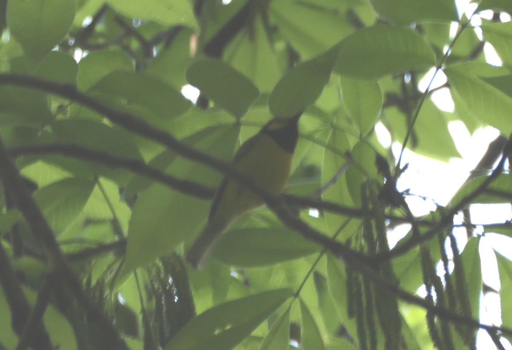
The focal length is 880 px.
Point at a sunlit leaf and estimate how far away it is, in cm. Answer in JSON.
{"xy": [261, 246], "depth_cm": 52.1}
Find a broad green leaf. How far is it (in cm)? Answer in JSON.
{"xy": [176, 206], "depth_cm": 51.1}
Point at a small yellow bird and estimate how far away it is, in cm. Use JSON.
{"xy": [259, 168], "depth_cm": 68.2}
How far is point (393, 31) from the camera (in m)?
0.50
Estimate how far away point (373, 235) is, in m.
0.46
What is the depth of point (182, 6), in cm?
51.7
